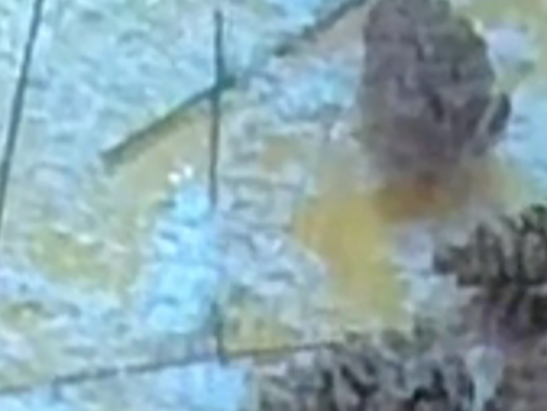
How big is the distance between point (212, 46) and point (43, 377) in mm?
68

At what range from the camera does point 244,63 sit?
334 millimetres

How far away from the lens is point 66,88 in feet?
1.067

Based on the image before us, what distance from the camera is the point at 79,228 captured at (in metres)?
0.314

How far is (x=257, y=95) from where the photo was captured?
331mm

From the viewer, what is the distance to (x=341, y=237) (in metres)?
0.322

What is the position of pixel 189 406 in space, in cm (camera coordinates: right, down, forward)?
(-1.3, 3.2, 30.2)

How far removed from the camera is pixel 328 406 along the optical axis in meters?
0.286

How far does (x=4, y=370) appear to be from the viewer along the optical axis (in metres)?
0.301

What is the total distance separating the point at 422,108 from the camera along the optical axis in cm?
31.3

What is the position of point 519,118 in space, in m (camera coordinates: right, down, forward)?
(0.043, -0.015, 0.338)

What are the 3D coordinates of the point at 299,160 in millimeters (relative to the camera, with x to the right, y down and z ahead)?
(4, -8, 327)

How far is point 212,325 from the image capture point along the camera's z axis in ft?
1.014
